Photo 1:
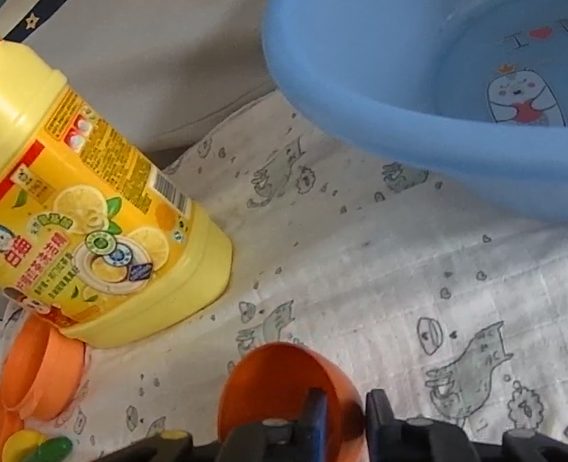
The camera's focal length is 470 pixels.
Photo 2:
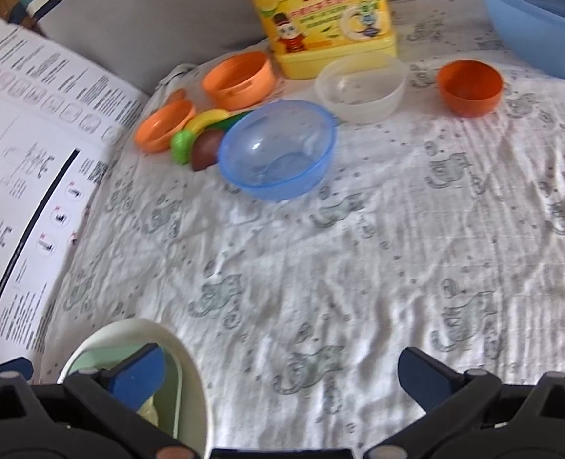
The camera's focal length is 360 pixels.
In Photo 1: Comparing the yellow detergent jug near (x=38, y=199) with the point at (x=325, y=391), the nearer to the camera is the point at (x=325, y=391).
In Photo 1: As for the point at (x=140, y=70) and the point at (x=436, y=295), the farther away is the point at (x=140, y=70).
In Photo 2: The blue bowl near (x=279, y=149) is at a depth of 14.1 inches.
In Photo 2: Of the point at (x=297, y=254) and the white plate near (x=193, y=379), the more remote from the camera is the point at (x=297, y=254).
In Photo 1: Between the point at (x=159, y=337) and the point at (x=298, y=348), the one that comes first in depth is the point at (x=298, y=348).
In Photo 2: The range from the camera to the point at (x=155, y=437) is 2.3 inches.
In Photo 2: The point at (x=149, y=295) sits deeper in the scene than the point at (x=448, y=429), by 10.0 inches.
